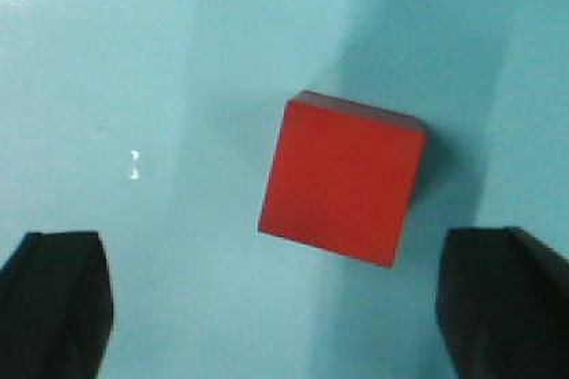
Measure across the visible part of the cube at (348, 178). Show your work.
True size ≈ 3.4 cm
Endpoints: (273, 160), (409, 194)
Size in the image = √((409 - 273)² + (194 - 160)²) = 140 px
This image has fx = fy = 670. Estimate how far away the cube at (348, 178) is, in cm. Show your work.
Depth = focal length · true size / size in the image = 670 · 3.4 / 140 = 16.3 cm
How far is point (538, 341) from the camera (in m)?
0.09
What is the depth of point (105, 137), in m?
0.21
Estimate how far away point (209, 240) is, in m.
0.21
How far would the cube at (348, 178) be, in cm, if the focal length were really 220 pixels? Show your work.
Depth = focal length · true size / size in the image = 220 · 3.4 / 140 = 5.3 cm
